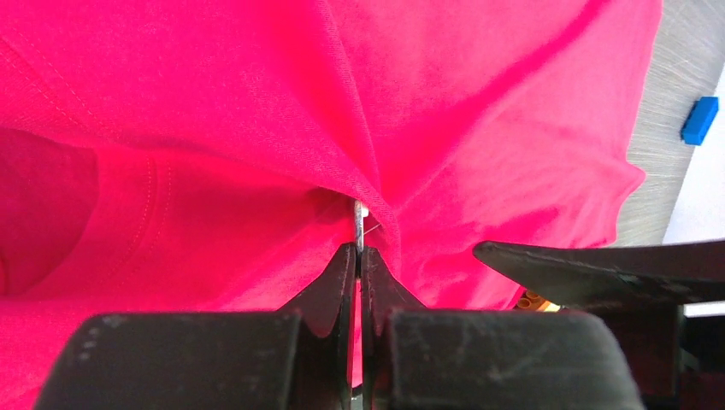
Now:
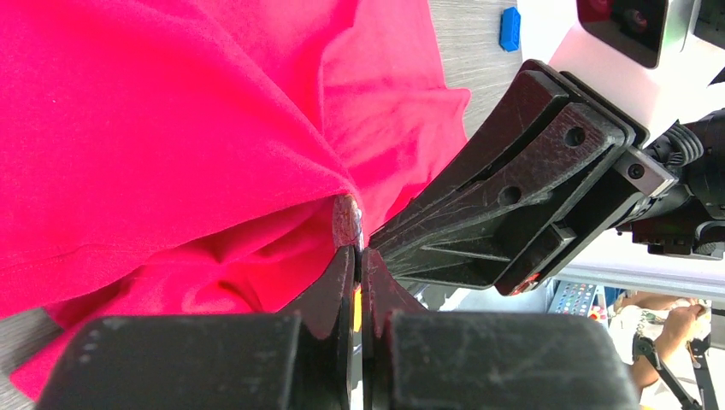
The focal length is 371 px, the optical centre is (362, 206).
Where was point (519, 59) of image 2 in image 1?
[689, 154]
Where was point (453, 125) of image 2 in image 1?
[610, 207]
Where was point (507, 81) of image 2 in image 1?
[669, 175]
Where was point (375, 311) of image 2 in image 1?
on the gripper
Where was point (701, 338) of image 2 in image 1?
out of view
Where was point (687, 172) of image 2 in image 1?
moved
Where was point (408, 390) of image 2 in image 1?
on the gripper
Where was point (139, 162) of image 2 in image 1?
[347, 161]
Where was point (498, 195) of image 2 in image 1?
moved
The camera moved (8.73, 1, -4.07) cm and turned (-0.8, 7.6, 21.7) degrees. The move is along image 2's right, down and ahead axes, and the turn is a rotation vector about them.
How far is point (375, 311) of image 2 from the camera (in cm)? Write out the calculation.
Match in image 1: it moves with the camera, so can't triangulate
Estimated depth ≈ 8.0 cm
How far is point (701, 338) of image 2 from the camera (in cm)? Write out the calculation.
Match in image 1: out of view, so can't triangulate
Estimated depth ≈ 93.8 cm
